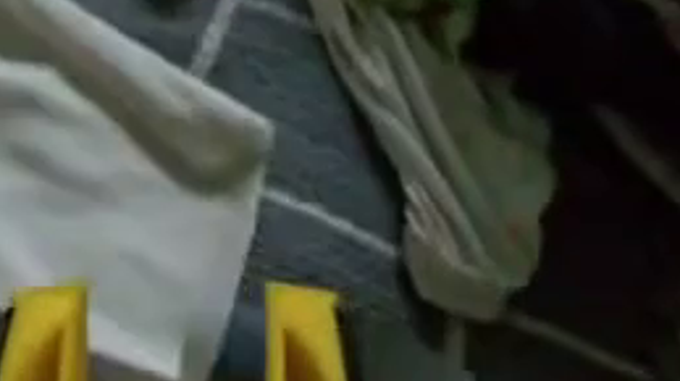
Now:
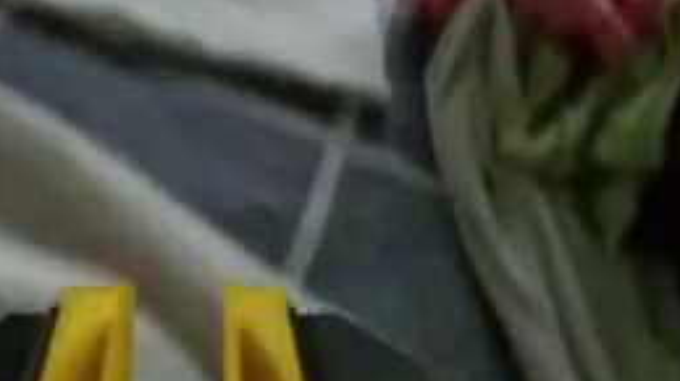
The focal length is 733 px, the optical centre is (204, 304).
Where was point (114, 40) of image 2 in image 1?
out of view
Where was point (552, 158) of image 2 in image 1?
out of view
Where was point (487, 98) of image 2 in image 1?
out of view
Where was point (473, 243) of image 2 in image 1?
[341, 60]
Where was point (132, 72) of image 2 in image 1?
out of view
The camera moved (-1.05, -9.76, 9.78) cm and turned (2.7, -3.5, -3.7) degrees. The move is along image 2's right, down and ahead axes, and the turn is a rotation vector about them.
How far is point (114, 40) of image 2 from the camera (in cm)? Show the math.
Same point in image 1: out of view, so can't triangulate
Depth ≈ 36.2 cm
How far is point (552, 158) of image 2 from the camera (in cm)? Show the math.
Same point in image 1: out of view, so can't triangulate
Depth ≈ 35.0 cm
